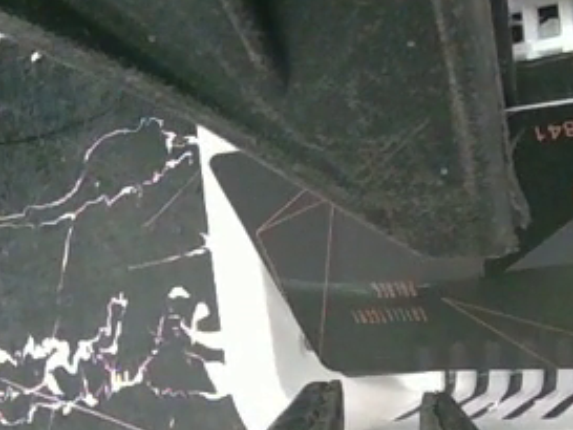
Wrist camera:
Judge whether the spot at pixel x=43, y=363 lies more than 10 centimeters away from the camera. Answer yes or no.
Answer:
yes
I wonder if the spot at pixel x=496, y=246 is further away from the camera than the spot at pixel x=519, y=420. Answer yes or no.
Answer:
no
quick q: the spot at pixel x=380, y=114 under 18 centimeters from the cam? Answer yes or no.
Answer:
yes
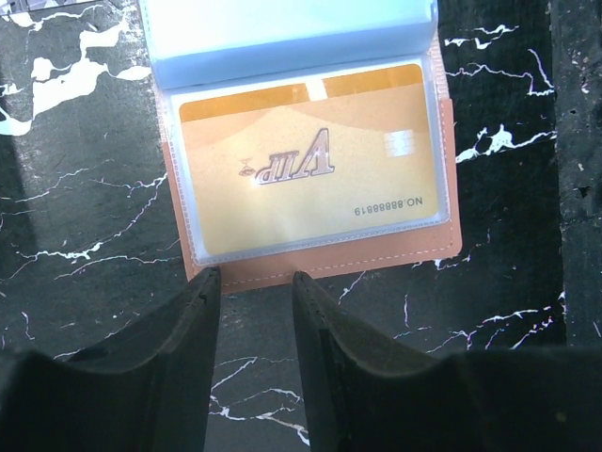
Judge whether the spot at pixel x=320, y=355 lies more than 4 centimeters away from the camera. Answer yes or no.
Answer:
yes
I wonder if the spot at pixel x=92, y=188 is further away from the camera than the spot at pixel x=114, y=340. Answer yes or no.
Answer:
yes
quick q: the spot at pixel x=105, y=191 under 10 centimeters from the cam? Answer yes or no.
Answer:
no
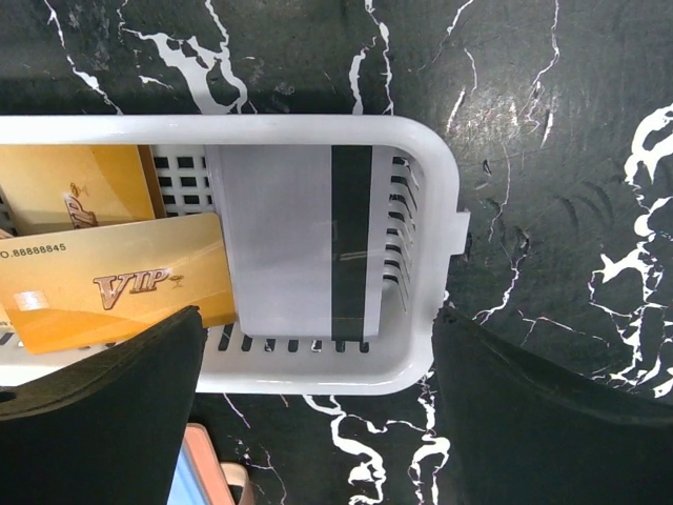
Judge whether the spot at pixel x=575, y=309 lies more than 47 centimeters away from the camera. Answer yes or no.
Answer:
no
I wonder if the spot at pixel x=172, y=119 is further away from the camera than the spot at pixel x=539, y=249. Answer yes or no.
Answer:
no
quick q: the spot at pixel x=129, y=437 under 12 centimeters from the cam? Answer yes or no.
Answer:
yes
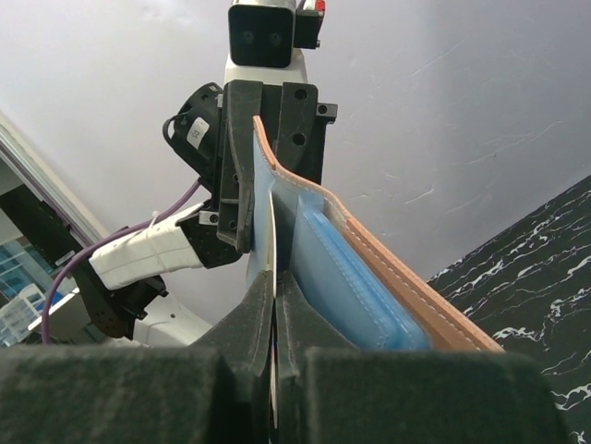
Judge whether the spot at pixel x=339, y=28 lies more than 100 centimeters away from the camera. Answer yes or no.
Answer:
no
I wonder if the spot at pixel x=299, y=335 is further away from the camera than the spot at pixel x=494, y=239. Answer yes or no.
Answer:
no
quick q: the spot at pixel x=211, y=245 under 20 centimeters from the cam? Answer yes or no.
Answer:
no
